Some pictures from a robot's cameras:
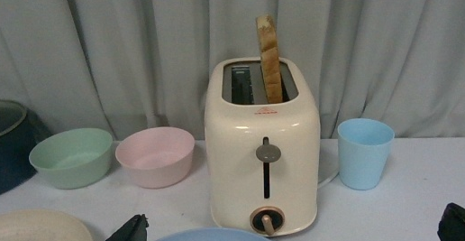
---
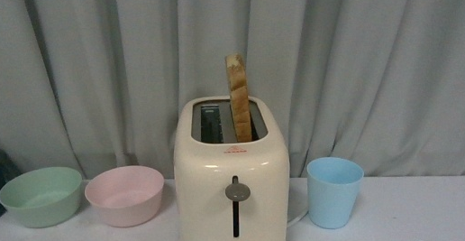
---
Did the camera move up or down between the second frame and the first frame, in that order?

down

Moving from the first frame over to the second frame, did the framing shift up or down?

up

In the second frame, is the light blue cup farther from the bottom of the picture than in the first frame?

no

